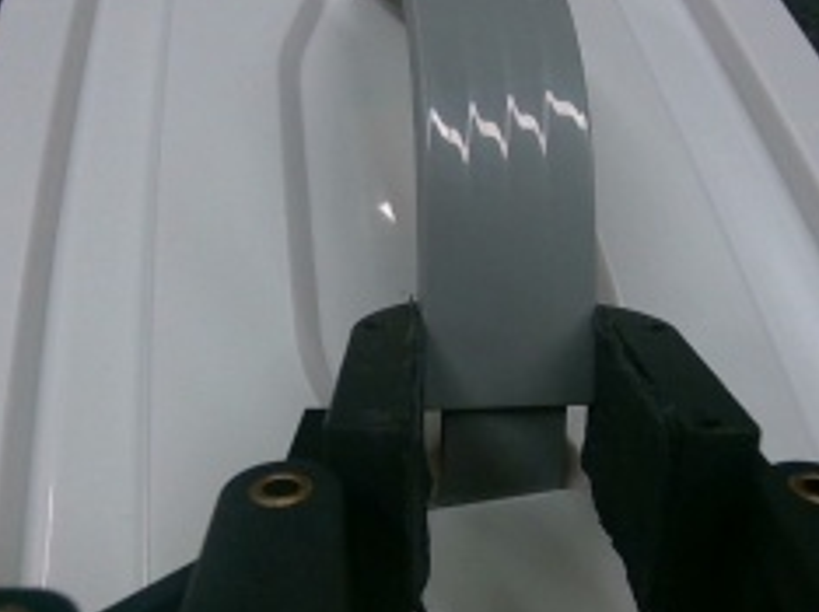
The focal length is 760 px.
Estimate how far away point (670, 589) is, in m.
0.080
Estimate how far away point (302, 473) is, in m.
0.072
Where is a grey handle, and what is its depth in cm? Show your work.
Location: (498, 194)
Edges: (419, 168), (589, 142)
Apparent size = sqrt((589 - 419)^2 + (168 - 142)^2) = 172 px
Actual size ≈ 2.5 cm
Depth = focal length * actual size / apparent size = 760 * 2.5 / 172 = 11.0 cm
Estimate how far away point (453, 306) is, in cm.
10.3
